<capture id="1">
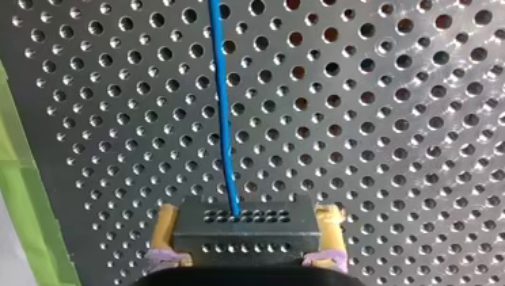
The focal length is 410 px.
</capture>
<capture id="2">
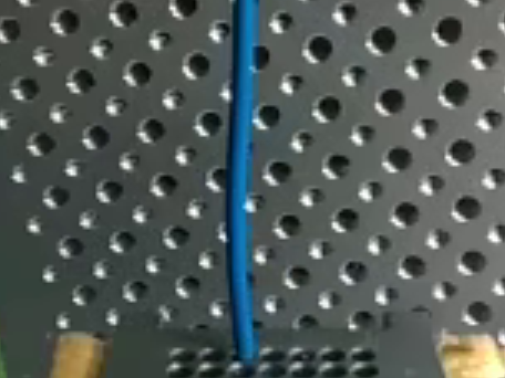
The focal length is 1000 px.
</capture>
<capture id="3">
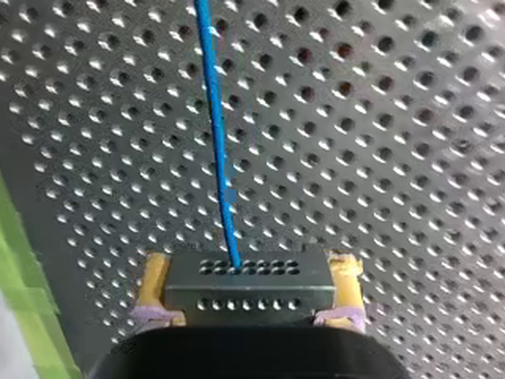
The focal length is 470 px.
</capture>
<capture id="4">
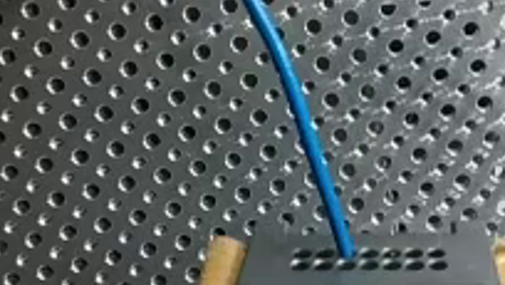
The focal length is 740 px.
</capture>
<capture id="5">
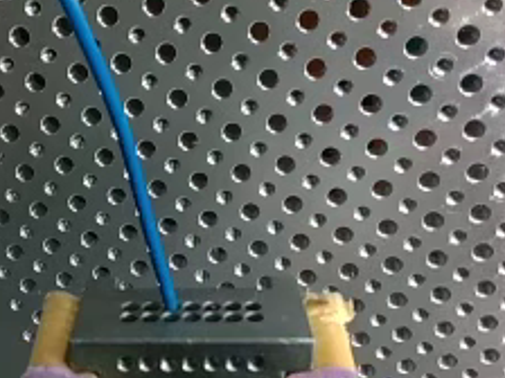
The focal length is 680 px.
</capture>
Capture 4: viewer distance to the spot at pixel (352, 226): 413 mm
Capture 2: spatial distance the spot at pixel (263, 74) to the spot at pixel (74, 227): 90 mm
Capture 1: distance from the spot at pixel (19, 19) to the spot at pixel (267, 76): 159 mm
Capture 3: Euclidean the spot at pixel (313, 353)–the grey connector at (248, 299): 34 mm
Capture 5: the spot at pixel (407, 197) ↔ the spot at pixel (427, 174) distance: 13 mm
